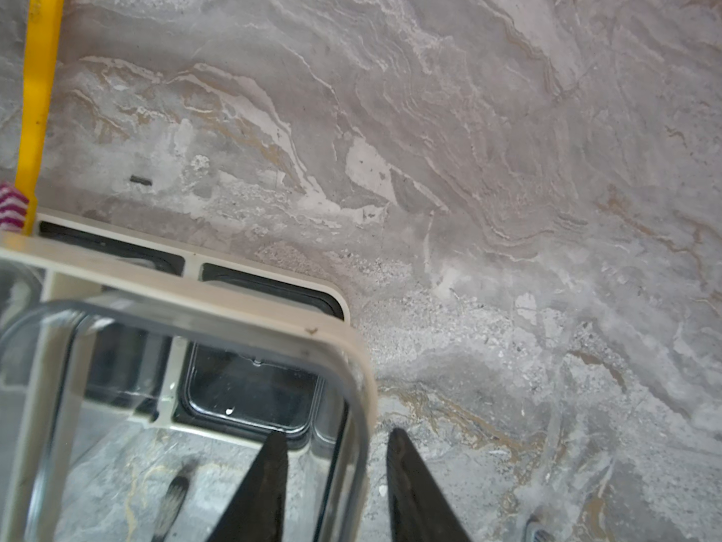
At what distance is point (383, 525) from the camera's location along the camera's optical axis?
19.3 cm

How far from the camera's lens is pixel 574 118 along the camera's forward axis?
190 millimetres

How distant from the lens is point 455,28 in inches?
7.11

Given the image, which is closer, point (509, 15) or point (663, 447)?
point (509, 15)

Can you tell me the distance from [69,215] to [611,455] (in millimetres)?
321

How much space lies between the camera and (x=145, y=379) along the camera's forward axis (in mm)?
166

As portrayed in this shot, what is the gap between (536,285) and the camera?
0.634 ft

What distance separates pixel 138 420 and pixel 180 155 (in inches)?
5.27

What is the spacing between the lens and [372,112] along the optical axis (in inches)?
7.04

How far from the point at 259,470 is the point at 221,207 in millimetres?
132

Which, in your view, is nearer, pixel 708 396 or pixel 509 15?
pixel 509 15

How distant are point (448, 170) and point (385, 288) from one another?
69mm

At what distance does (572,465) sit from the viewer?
0.663 ft

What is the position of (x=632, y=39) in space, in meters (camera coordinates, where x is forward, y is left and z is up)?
(0.191, -0.149, 0.119)

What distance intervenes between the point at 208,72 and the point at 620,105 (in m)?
0.225

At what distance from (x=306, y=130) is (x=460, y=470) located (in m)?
0.194

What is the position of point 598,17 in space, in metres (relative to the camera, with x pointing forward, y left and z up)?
(0.188, -0.129, 0.129)

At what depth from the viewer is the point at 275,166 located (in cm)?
17.5

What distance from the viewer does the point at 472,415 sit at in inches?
7.64

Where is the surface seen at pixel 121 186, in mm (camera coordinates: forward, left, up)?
(168, 127, 42)

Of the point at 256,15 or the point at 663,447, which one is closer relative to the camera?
the point at 256,15
